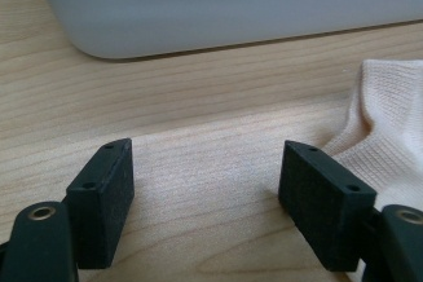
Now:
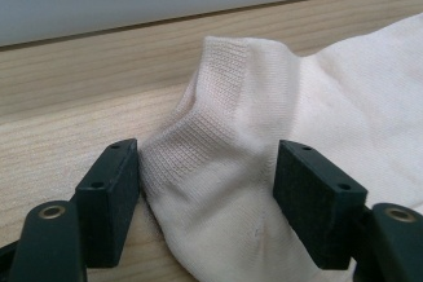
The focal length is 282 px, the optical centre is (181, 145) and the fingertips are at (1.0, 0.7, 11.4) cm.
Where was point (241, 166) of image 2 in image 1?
[419, 193]
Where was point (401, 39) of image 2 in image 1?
out of view
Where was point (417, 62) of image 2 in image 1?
out of view
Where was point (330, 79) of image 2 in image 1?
out of view
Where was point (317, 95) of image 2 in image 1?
out of view
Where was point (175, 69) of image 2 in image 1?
[311, 87]
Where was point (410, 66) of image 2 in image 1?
out of view
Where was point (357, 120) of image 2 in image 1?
out of view
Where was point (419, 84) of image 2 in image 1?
out of view
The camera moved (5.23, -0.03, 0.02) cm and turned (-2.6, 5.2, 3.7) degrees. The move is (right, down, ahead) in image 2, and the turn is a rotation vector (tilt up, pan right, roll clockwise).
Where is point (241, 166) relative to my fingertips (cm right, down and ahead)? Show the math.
In image 1: (419, 193)
Lens distortion: small
Without the rotation = (419, 193) rotated by (2.6, -5.2, -3.7) degrees = (379, 164)
Parallax in x = 379 - 241 = 138 px
Pixels from centre = 379 - 181 = 198 px
Depth = (focal length * move right - pixels from centre * move ahead) / parallax = (282 * 5.23 - 198 * 0.02) / 138 = (1474.86 - 3.96) / 138 = 1470.9 / 138 = 10.7 cm
Right of the camera = (x - centre x) * depth / focal length = (241 - 181) * 10.7 / 282 = 2.3 cm
Down from the camera = (y - centre y) * depth / focal length = (166 - 145) * 10.7 / 282 = 0.8 cm
From the fingertips = (right, down, depth) - fingertips = (2.3, 0.8, 10.7) - (1.0, 0.7, 11.4) = (1.3, 0.1, -0.7) cm
Would the fingertips close on that exact spot? yes
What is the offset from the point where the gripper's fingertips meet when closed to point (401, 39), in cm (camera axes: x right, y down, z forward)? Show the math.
In image 1: out of view, so can't triangulate
Depth ≈ 14.1 cm
Right of the camera ≈ 11.2 cm
Down from the camera ≈ -5.4 cm
From the fingertips = (right, down, depth) - fingertips = (11.2, -5.4, 14.1) - (1.0, 0.7, 11.4) = (10.2, -6.1, 2.7) cm
Would the fingertips close on that exact spot? no
